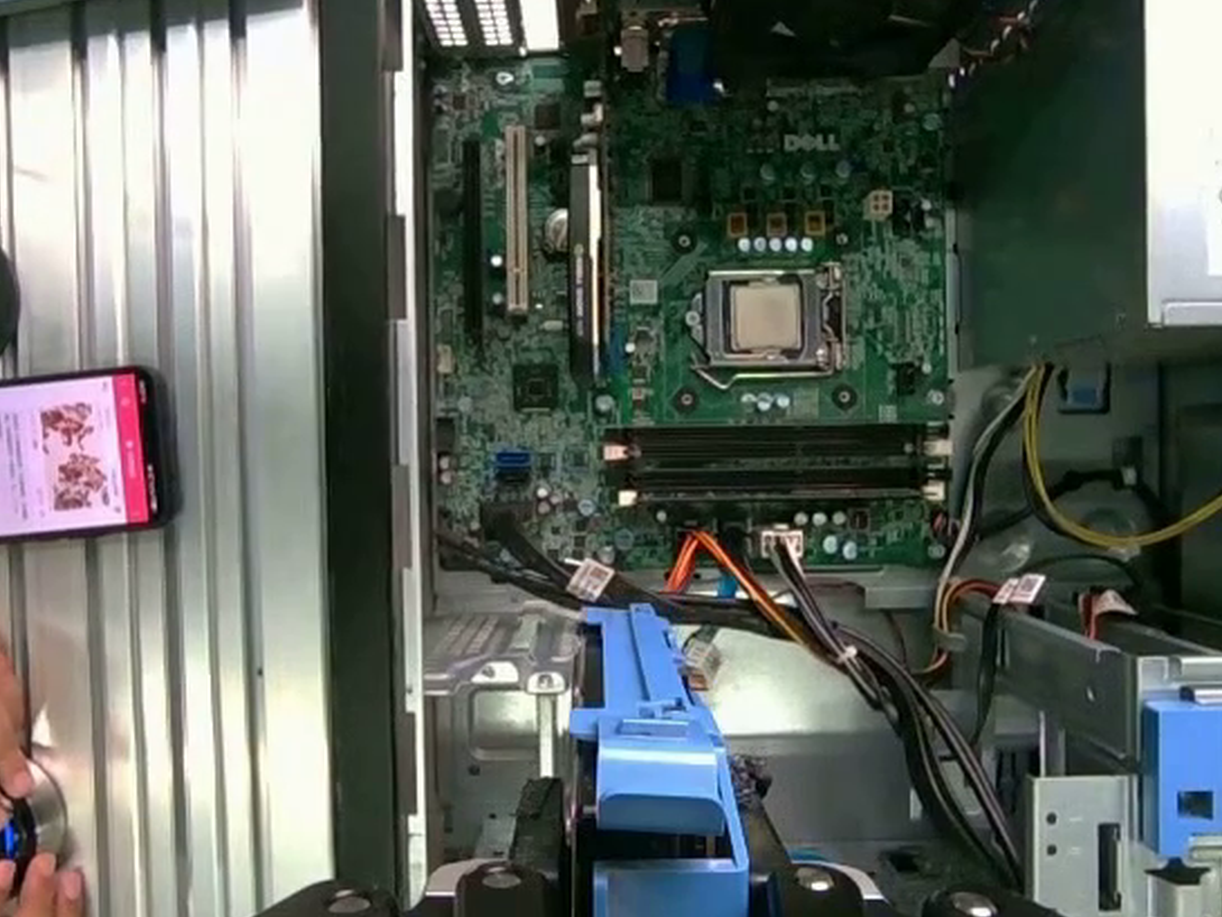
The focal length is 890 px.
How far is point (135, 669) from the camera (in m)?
0.446
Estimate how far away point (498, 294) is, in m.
0.416
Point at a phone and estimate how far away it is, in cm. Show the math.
Pixel: (32, 458)
Opposite edges: (9, 381), (24, 540)
Size in pixels = sqrt((24 - 9)^2 + (540 - 381)^2) = 160 px
True size: about 7.8 cm
Distance = focal length * true size / size in pixels = 890 * 7.8 / 160 = 43.4 cm
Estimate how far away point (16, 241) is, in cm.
44.1
